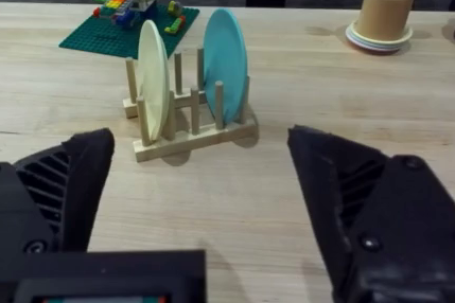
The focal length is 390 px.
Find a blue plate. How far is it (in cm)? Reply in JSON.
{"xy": [226, 64], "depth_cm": 37.5}
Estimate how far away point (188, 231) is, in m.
0.321
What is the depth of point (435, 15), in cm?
61.0
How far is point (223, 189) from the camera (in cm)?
35.3
